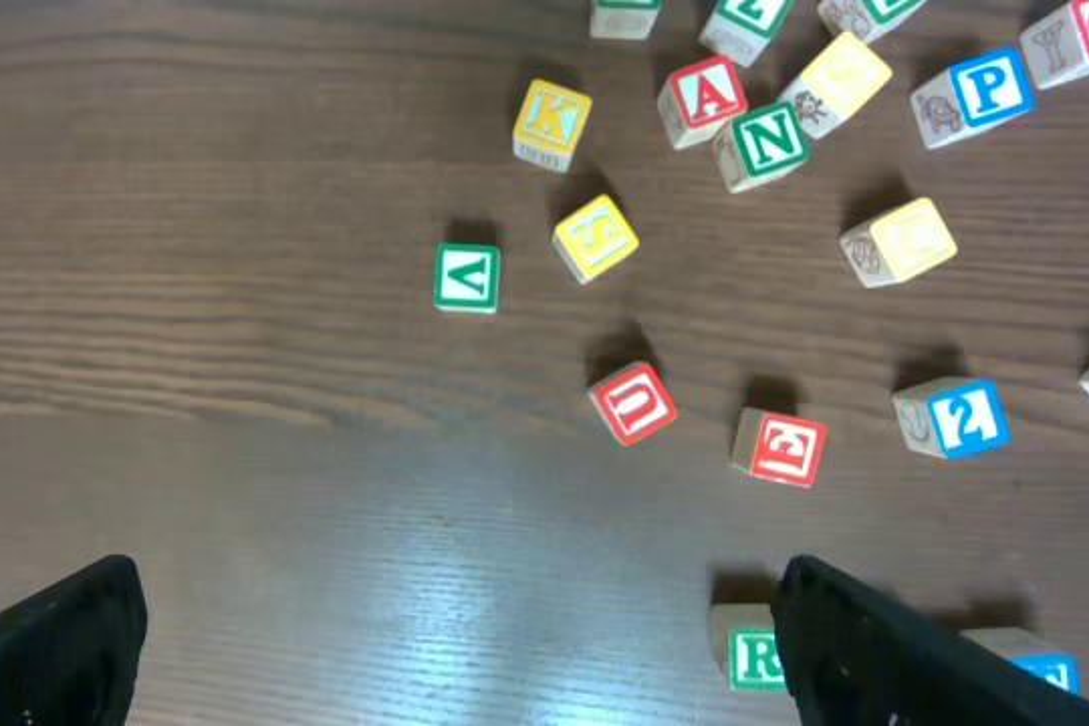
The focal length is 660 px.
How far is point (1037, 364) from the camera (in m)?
0.322
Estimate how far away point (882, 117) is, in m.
0.328
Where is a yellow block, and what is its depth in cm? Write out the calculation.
Position in the image: (848, 73)
Edges: (823, 98), (870, 51)
Apparent span = sqrt((870 - 823)**2 + (98 - 51)**2) = 66 px
Physical span ~ 2.9 cm
Distance from the camera = focal length * physical span / apparent span = 660 * 2.9 / 66 = 29.0 cm
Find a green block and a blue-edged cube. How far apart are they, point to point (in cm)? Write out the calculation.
Green block: at (468, 269), depth ~ 31.7 cm
Blue-edged cube: at (979, 93), depth ~ 29.5 cm
Difference across the image ~ 24.4 cm
Depth difference = 31.7 - 29.5 = 2.2 cm
Distance = sqrt(difference across the image**2 + depth difference**2) = sqrt(24.4**2 + 2.2**2) = 24.5 cm
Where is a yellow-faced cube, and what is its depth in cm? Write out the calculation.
Position in the image: (597, 240)
Edges: (563, 260), (624, 219)
Apparent span = sqrt((624 - 563)**2 + (260 - 219)**2) = 73 px
Physical span ~ 3.4 cm
Distance from the camera = focal length * physical span / apparent span = 660 * 3.4 / 73 = 30.7 cm
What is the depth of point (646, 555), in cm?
34.1
